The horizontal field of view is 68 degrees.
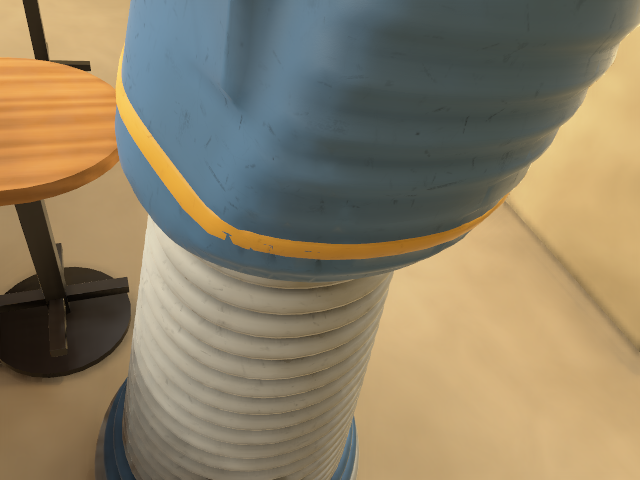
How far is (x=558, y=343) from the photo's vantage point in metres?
1.690

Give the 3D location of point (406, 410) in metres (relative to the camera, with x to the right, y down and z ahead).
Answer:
(0.252, 0.496, 1.385)

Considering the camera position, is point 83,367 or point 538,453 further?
point 538,453

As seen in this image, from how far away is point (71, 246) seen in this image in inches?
60.66

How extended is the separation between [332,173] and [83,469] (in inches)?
45.35

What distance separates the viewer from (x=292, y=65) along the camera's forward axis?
245 mm

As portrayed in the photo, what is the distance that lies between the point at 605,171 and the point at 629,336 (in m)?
0.621

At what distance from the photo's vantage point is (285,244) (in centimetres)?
32.8

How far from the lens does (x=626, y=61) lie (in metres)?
1.659

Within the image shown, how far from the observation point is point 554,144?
6.439 feet

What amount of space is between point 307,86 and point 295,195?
7.4cm

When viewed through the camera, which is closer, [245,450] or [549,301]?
[245,450]

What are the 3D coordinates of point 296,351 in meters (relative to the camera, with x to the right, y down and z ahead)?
(-0.027, 0.128, 0.546)

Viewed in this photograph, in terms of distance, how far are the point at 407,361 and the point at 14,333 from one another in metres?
1.121

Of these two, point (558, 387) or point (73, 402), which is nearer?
point (73, 402)

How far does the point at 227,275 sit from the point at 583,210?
1.810 m

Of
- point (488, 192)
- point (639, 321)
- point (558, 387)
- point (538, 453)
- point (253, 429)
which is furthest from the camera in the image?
point (639, 321)

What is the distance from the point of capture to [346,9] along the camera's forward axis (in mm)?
215

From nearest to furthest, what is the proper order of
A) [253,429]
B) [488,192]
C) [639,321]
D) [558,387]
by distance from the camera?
[488,192] → [253,429] → [558,387] → [639,321]

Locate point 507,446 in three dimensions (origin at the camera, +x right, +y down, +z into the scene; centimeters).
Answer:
(54.0, 59.5, 137.3)

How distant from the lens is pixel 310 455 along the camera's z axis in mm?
764

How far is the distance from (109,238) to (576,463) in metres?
1.604

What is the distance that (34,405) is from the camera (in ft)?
3.879
